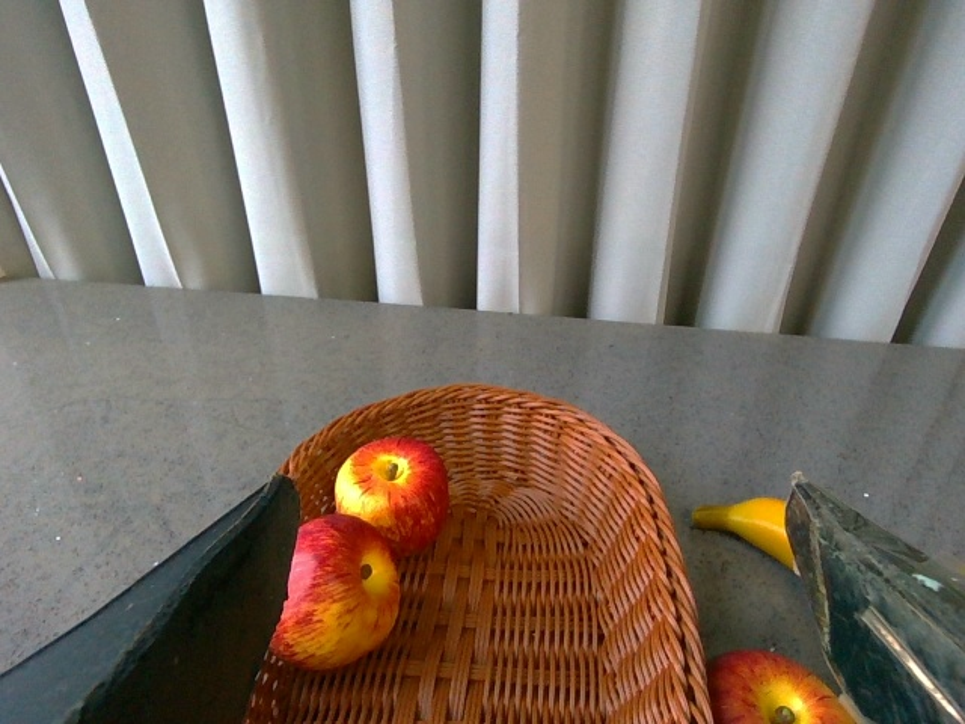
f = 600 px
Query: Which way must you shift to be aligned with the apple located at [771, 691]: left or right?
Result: right
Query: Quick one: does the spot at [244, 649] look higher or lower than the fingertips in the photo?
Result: lower
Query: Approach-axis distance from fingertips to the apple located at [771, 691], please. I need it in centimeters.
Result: 7.8
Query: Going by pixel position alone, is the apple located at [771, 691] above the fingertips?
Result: no
